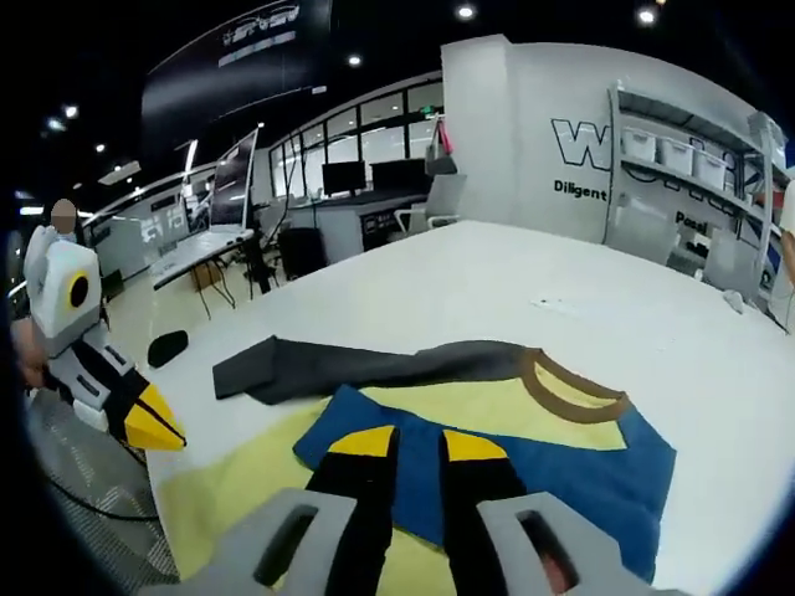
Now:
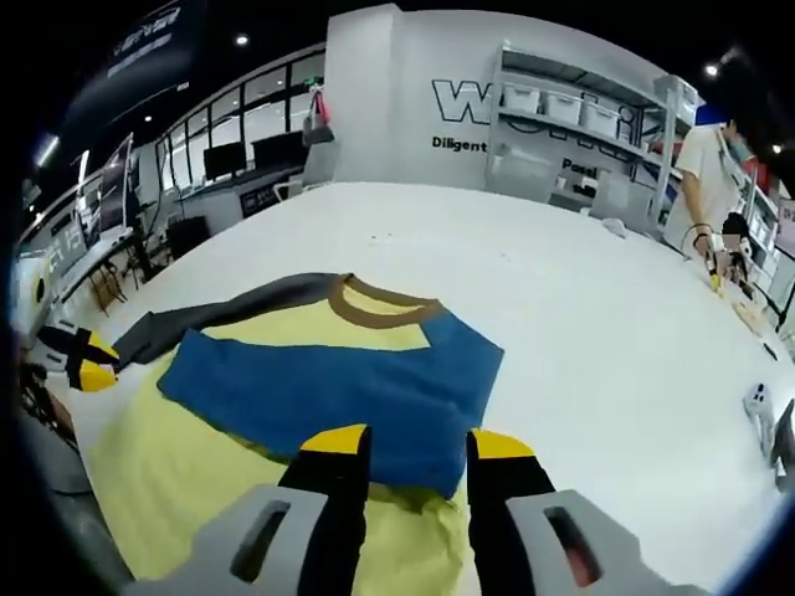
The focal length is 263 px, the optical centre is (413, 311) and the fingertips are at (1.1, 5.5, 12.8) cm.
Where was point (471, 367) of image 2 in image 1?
[656, 471]
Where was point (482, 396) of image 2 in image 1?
[662, 501]
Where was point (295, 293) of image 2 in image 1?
[482, 364]
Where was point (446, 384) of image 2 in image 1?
[640, 489]
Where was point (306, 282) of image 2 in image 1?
[493, 352]
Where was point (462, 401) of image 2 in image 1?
[651, 507]
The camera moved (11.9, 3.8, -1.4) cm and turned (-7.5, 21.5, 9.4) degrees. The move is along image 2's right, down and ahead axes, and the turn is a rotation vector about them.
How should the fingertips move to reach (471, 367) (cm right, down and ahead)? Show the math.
In image 1: (656, 471)
Lens distortion: too large to triangulate
Estimated depth ~ 22.2 cm
Right of the camera ~ 5.1 cm
Down from the camera ~ 4.9 cm
From the fingertips = (right, down, depth) - fingertips = (5.1, 4.9, 22.2) - (1.1, 5.5, 12.8) = (4.0, -0.6, 9.4) cm
Between the fingers? no
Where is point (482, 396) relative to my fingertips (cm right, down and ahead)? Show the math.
In image 1: (662, 501)
Lens distortion: too large to triangulate
Estimated depth ~ 19.5 cm
Right of the camera ~ 5.5 cm
Down from the camera ~ 6.8 cm
From the fingertips = (right, down, depth) - fingertips = (5.5, 6.8, 19.5) - (1.1, 5.5, 12.8) = (4.4, 1.3, 6.7) cm
Between the fingers? no
